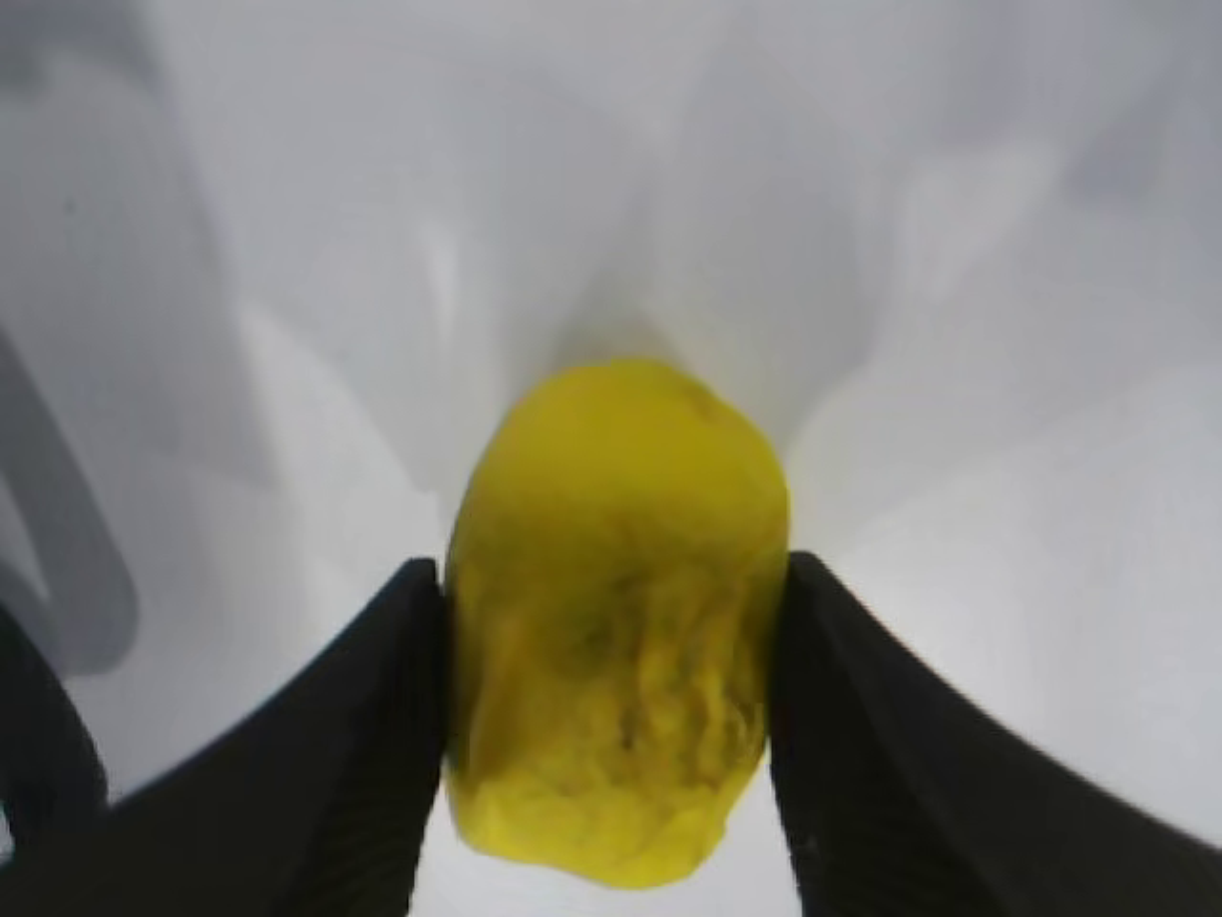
width (the lemon) (cm) = 3.9
the lemon distance to camera (cm) = 10.7
approx. length of the lemon (cm) = 6.4
